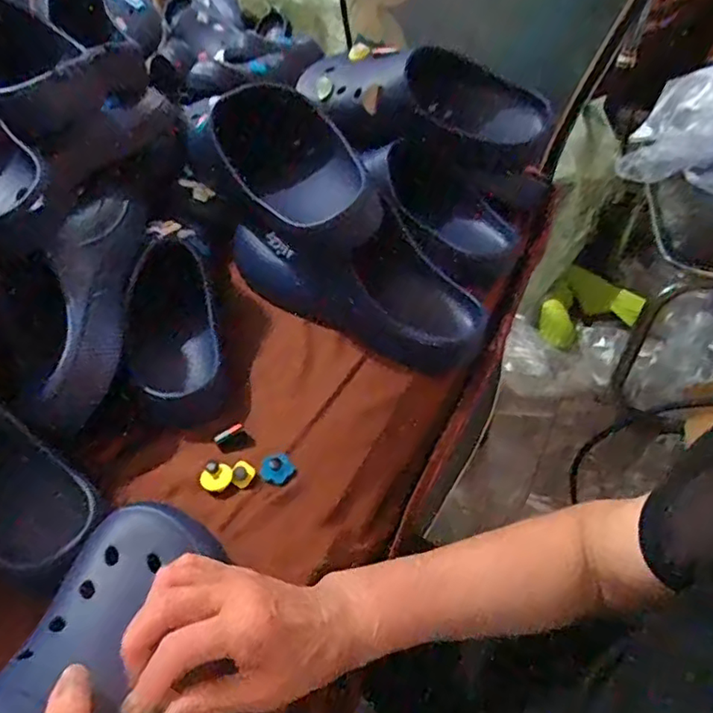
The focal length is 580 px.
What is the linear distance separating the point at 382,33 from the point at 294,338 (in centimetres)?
47.9

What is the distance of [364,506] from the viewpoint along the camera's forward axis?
44.9 centimetres

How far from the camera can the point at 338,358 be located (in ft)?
1.815

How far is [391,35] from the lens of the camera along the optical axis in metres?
0.780

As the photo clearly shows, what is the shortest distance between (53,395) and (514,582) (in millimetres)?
362

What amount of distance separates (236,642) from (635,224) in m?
1.370

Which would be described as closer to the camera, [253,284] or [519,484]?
[253,284]

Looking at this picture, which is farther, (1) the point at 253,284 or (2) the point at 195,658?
(1) the point at 253,284

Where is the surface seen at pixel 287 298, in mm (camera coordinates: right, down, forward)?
(-71, -59, 591)

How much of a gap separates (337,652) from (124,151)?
1.700 ft

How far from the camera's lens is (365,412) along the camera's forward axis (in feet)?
1.652

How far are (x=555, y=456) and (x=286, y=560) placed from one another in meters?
0.917

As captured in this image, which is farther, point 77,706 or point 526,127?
point 526,127

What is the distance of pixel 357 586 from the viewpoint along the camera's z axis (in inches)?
14.32

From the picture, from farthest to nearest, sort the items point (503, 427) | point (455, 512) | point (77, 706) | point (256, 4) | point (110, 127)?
point (256, 4) > point (503, 427) > point (455, 512) > point (110, 127) > point (77, 706)

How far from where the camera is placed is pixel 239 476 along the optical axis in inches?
17.48

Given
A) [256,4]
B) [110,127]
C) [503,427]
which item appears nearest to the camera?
[110,127]

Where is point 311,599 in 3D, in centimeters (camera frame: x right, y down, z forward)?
(-2.7, 14.3, 33.6)

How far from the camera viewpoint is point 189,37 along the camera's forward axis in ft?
4.048

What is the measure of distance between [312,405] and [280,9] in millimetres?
1108

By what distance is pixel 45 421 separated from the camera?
43.1 cm

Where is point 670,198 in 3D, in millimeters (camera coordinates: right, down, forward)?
(568, -287, 1068)

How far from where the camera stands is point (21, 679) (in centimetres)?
29.4
